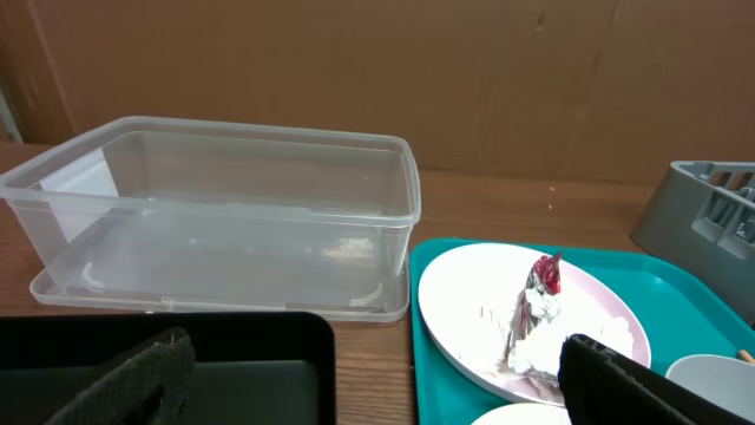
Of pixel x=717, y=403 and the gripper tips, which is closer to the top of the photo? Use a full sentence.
The gripper tips are nearer the top of the photo than pixel x=717, y=403.
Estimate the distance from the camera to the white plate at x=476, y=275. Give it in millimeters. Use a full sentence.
In camera coordinates, the white plate at x=476, y=275 has a depth of 375 mm.
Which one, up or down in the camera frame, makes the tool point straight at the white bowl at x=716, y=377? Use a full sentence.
In the camera picture, the vertical way to aim at the white bowl at x=716, y=377 is down.
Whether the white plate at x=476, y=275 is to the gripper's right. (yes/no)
Yes
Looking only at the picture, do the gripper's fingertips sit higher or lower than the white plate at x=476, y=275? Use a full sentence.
The gripper's fingertips are lower in the picture.
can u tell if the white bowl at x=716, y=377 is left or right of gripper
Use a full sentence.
With respect to the fingers, the white bowl at x=716, y=377 is located on the right.
